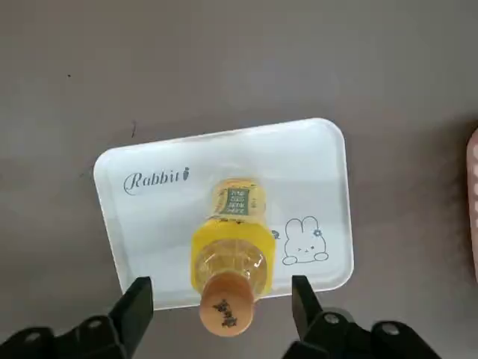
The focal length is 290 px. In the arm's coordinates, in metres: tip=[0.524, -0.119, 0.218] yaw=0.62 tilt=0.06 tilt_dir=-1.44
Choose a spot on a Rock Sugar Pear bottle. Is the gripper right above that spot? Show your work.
Rock Sugar Pear bottle: pixel (229, 255)
Spot straight below the gripper: (224, 278)
Offset right in the image: about 0.002 m
Offset up in the image: about 0.004 m
Image right, in the arm's axes = (cos(yaw), sin(yaw)) = (cos(0.62), sin(0.62)) = (0.814, 0.581)
Image up, in the arm's axes = (-sin(yaw), cos(yaw)) = (-0.581, 0.814)
Move = offset right * image right + offset up * image up = 0.002 * (0.814, 0.581) + 0.004 * (-0.581, 0.814) = (-0.001, 0.004) m
Target = tip + move = (0.524, -0.119) + (-0.001, 0.004) = (0.523, -0.115) m
Length of the move = sqrt((-0.001)^2 + 0.004^2) = 0.004 m
Lined up (within 0.02 m)? 0.004 < 0.02, so yes
